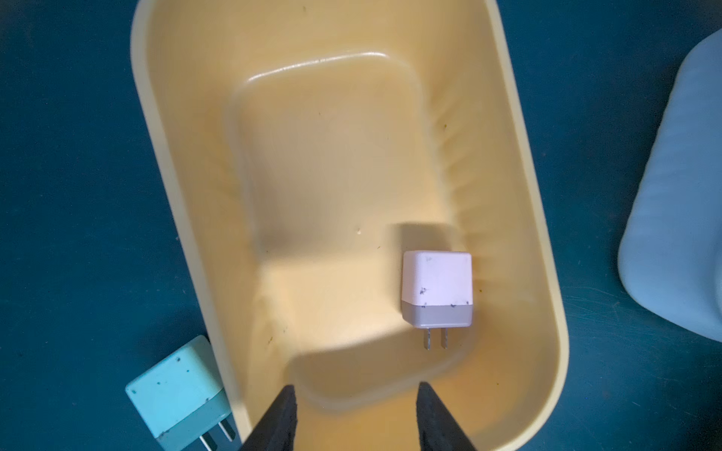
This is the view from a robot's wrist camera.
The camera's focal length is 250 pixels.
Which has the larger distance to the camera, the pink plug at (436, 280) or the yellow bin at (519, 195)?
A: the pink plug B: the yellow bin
A

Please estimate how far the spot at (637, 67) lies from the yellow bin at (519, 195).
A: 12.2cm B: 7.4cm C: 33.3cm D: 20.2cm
D

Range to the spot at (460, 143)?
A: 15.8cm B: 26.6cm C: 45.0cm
A

